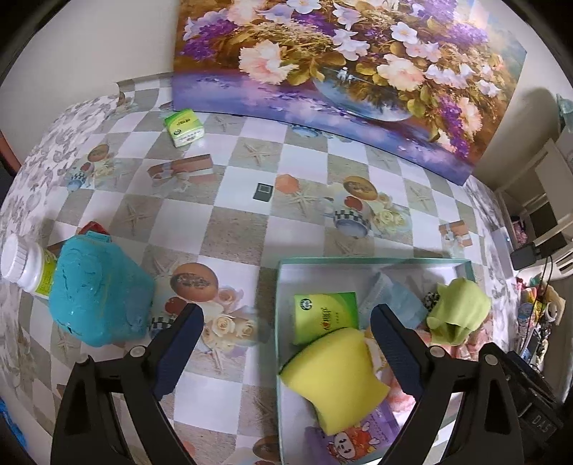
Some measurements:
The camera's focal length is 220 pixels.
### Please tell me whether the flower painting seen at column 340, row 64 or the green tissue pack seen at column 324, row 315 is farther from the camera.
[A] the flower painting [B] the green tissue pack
[A]

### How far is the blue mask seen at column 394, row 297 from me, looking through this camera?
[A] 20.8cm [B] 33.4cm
[A]

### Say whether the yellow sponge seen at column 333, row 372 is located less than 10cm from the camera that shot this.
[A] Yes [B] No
[B]

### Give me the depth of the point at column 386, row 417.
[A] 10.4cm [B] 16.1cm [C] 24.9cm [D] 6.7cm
[B]

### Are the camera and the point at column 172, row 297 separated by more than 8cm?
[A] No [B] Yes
[B]

